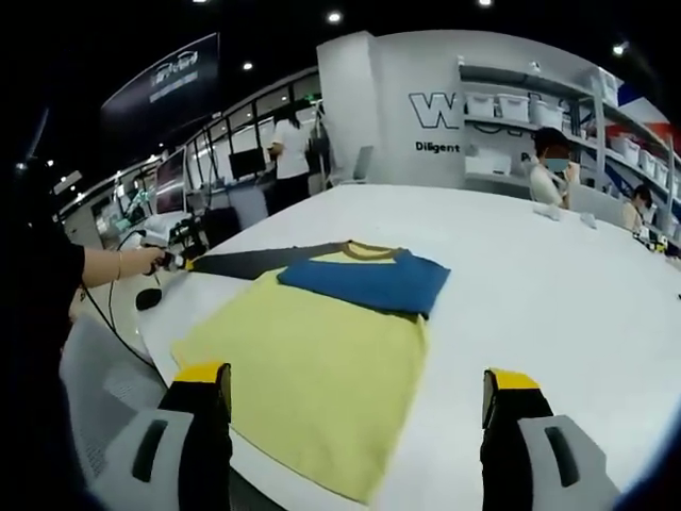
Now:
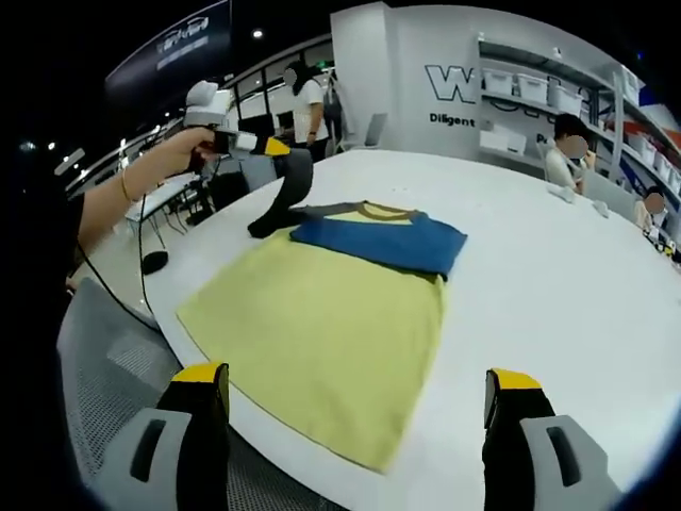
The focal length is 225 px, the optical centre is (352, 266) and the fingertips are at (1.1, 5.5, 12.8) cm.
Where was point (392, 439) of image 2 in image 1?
[376, 472]
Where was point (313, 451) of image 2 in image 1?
[301, 484]
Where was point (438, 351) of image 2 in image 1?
[420, 389]
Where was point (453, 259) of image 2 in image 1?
[435, 296]
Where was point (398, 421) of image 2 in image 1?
[381, 455]
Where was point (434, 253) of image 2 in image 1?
[416, 292]
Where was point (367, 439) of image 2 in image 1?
[352, 472]
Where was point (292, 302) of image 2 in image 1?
[279, 345]
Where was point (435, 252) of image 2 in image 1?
[417, 291]
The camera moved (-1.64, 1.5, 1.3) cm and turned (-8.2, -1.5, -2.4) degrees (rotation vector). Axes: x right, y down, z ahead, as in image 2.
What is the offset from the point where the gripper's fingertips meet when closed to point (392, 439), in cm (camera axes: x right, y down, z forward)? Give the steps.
Match in image 1: (376, 472)
Lens distortion: too large to triangulate
Depth by eye ≈ 14.9 cm
Right of the camera ≈ 3.4 cm
Down from the camera ≈ 14.8 cm
Offset = (right, down, depth) - fingertips = (3.4, 14.8, 14.9) - (1.1, 5.5, 12.8) = (2.3, 9.3, 2.1) cm
Between the fingers? no
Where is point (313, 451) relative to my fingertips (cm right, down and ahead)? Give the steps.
Match in image 1: (301, 484)
Lens distortion: too large to triangulate
Depth by eye ≈ 14.4 cm
Right of the camera ≈ -3.4 cm
Down from the camera ≈ 16.1 cm
Offset = (right, down, depth) - fingertips = (-3.4, 16.1, 14.4) - (1.1, 5.5, 12.8) = (-4.5, 10.6, 1.6) cm
Between the fingers? no
